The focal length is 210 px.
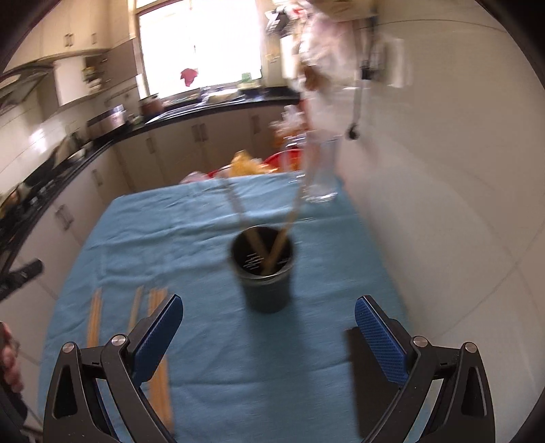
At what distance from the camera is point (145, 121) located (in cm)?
132.5

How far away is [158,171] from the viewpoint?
1441 millimetres

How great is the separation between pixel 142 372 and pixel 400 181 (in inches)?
20.88

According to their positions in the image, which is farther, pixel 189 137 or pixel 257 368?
pixel 189 137

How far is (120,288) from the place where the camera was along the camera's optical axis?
320 mm

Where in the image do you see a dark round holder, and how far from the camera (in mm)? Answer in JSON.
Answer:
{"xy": [264, 269], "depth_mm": 275}

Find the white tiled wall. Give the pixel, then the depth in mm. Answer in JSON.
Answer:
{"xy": [442, 204], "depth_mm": 278}

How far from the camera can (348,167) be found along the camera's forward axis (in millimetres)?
694

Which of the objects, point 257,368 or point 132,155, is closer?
point 257,368

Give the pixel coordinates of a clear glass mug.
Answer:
(320, 170)

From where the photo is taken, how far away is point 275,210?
44.8 cm

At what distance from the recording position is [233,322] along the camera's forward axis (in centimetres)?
28.0

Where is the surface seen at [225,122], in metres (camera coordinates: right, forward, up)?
(-0.289, 1.248, 0.766)

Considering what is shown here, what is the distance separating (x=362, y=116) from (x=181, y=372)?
2.404 ft

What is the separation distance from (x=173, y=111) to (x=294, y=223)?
160.8 centimetres

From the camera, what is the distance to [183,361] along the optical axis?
0.236 metres

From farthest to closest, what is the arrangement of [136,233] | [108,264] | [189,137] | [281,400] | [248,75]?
1. [248,75]
2. [189,137]
3. [136,233]
4. [108,264]
5. [281,400]

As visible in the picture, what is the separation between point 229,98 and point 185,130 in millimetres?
395

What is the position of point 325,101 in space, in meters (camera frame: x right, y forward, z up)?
(0.252, 0.756, 0.591)

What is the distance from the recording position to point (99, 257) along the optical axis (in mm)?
376

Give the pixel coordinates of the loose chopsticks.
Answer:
[95, 317]
